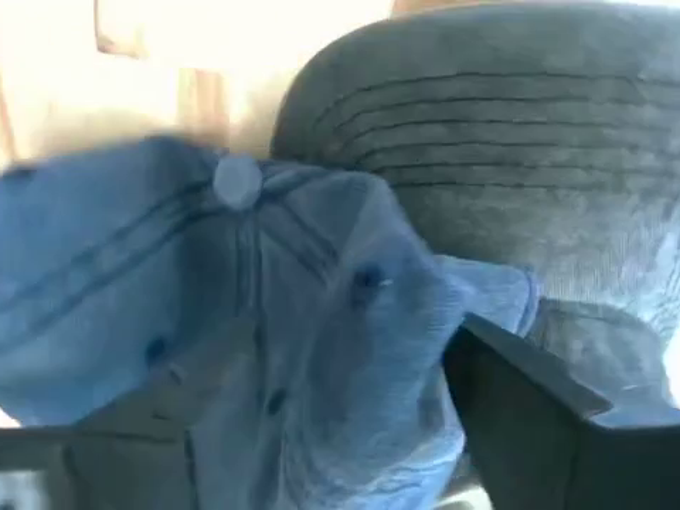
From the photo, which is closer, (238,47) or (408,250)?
(408,250)

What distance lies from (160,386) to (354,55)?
0.110 m

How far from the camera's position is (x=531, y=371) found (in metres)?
0.074

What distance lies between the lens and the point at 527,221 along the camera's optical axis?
0.126 m

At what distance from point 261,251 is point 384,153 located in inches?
1.74

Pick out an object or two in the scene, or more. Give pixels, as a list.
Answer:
- blue cap [292,284]

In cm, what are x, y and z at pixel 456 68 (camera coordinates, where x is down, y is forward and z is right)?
(-4.9, 12.3, 3.1)

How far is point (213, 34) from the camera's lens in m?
0.155

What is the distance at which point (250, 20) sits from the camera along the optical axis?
153 mm

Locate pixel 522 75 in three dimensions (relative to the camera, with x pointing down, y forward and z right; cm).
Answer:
(-4.6, 11.9, 4.6)

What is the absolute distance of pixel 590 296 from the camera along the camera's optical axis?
5.07 inches

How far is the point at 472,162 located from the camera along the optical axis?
0.125m

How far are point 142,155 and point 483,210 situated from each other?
99 millimetres

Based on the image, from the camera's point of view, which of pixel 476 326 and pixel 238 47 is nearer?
pixel 476 326

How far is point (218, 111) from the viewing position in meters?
0.168

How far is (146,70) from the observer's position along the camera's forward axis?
0.161 metres

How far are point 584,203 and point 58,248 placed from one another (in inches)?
5.80
